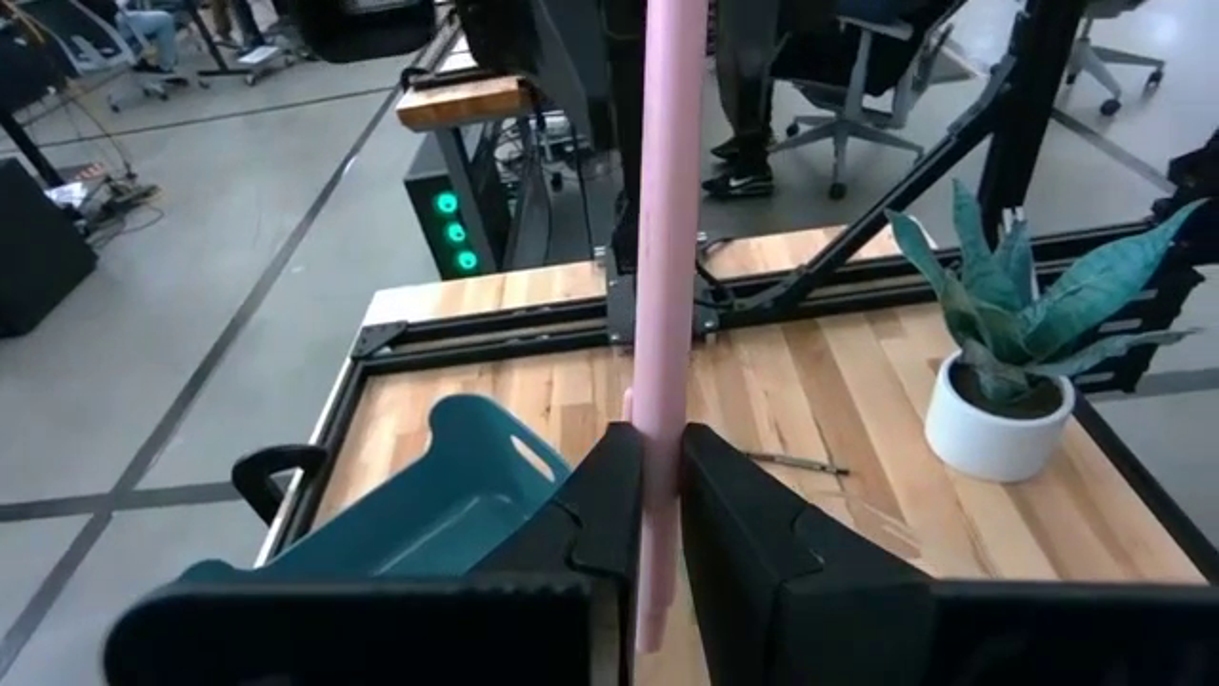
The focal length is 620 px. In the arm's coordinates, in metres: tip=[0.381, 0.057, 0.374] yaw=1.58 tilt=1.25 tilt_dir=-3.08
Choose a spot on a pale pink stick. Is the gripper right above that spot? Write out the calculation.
Pale pink stick: pixel (671, 50)
Spot straight below the gripper: (670, 456)
Gap right in the picture: about 0.009 m
Gap up in the picture: about 0.021 m
Picture right, in the arm's axes = (cos(yaw), sin(yaw)) = (cos(1.58), sin(1.58)) = (-0.009, 1.000)
Picture up, in the arm's axes = (-sin(yaw), cos(yaw)) = (-1.000, -0.009)
Move = gap right * picture right + gap up * picture up = 0.009 * (-0.009, 1.000) + 0.021 * (-1.000, -0.009) = (-0.021, 0.009) m
Goal = tip + move = (0.381, 0.057) + (-0.021, 0.009) = (0.360, 0.066) m
Distance to move = sqrt((-0.021)^2 + 0.009^2) = 0.023 m
Lined up (within 0.02 m)? 0.023 >= 0.02, so no
